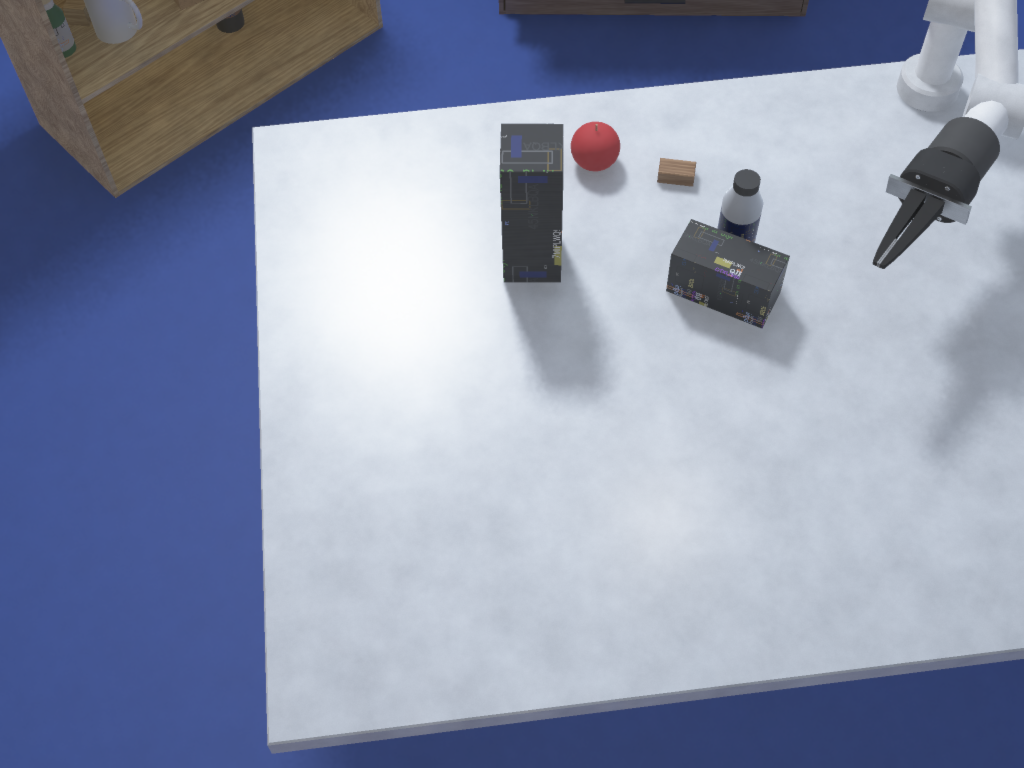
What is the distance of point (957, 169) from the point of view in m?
1.44

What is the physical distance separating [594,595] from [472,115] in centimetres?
69.4

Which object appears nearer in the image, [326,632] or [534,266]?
[326,632]

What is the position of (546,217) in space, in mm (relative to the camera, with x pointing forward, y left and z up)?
(1494, -39, 187)

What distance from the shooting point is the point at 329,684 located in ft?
4.37

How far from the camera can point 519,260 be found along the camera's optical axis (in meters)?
1.56

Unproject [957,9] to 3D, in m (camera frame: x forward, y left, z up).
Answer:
(1.604, -0.538, 0.452)

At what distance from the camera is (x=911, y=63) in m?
1.74

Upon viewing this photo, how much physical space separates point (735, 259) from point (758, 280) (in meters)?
0.04

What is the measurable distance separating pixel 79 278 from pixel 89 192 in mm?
211

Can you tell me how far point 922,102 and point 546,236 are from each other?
0.57m

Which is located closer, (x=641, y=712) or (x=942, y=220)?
(x=942, y=220)

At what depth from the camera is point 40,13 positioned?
219.6 centimetres

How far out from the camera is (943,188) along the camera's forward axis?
1.43 meters

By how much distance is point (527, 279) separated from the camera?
1592 millimetres

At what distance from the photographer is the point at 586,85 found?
2.73 metres

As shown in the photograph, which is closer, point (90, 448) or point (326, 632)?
point (326, 632)

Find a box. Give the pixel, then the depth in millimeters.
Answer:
(531,202), 1473 millimeters
